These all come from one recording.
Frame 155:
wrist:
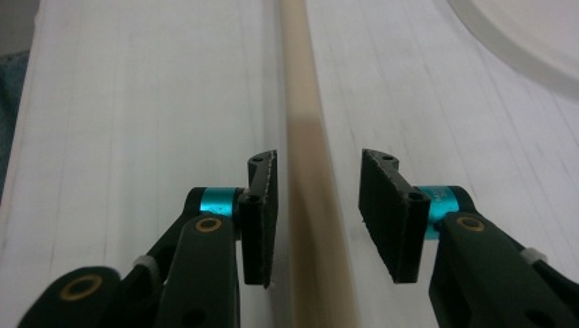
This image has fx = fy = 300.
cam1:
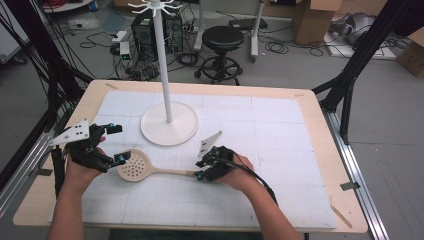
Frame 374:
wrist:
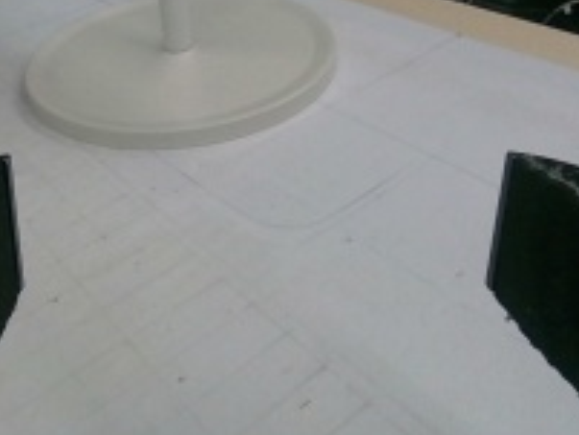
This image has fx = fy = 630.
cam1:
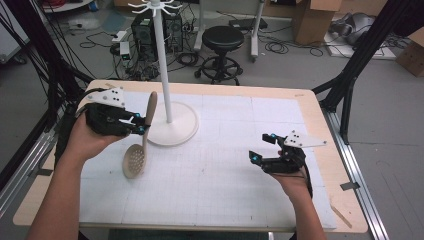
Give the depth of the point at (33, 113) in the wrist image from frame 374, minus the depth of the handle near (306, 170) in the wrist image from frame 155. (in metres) 0.252 m
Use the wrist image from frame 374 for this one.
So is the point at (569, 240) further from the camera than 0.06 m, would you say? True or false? True
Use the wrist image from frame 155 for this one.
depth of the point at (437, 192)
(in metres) Around 0.069 m
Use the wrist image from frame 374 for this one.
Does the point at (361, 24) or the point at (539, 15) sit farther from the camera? The point at (539, 15)
